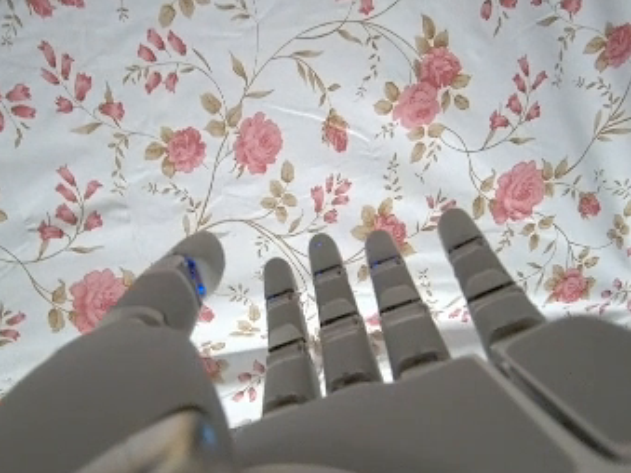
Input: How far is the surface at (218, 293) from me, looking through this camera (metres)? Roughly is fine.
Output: 0.55
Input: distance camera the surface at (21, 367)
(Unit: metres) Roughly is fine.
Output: 0.49
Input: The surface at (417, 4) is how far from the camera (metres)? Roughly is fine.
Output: 0.55
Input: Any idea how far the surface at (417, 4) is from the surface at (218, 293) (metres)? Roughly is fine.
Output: 0.41
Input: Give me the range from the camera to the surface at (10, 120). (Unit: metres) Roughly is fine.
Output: 0.44
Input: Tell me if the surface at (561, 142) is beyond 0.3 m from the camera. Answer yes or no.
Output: yes
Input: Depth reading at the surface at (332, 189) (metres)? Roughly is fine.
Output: 0.57
